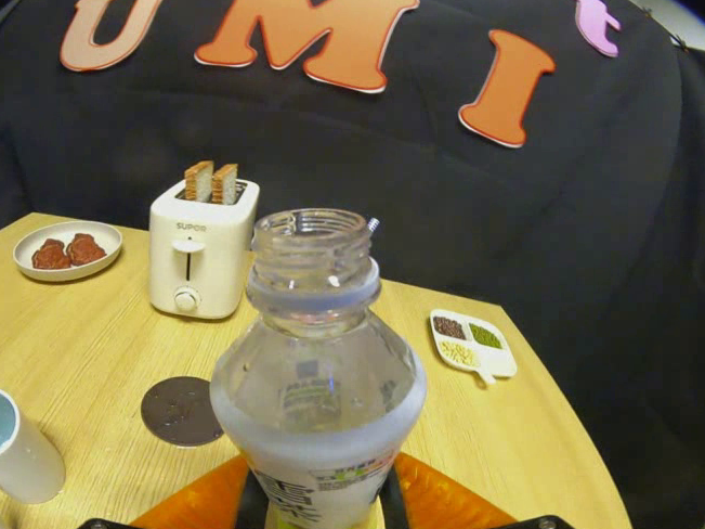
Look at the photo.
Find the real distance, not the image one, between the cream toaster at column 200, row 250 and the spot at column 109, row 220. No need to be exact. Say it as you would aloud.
four hundred sixty-one millimetres

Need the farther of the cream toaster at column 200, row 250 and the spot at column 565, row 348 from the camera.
the spot at column 565, row 348

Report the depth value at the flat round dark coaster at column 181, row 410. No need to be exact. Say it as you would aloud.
two hundred seventy-seven millimetres

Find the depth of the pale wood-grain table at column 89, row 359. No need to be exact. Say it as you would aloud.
two hundred ninety-seven millimetres

